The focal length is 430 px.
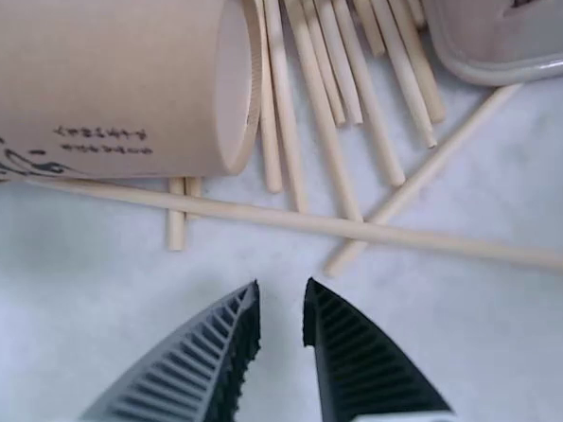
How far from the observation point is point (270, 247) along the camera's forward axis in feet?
0.59

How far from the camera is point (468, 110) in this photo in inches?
6.95

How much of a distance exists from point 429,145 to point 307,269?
69 mm

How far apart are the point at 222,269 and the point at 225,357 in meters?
0.08

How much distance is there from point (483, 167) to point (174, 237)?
127mm

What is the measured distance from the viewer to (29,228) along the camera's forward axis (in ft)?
0.62

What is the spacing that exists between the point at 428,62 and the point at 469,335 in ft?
0.36

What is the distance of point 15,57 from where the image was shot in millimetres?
104

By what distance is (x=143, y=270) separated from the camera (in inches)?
7.22

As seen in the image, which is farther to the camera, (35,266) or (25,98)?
(35,266)

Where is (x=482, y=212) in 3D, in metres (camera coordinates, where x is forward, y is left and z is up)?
(0.172, -0.079, -0.001)

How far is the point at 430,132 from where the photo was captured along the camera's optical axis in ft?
0.56

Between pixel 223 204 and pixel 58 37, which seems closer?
pixel 58 37

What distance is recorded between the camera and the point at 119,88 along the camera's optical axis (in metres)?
0.11

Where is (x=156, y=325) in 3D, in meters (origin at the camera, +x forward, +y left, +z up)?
(0.181, 0.053, -0.048)

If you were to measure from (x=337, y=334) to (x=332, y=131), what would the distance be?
91 millimetres

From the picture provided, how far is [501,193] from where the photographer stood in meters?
0.17

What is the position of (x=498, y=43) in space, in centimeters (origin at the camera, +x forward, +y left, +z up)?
(16.1, -8.0, 6.2)

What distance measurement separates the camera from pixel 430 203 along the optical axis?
0.566ft

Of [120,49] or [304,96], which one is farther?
[304,96]

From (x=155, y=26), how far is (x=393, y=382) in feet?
0.33
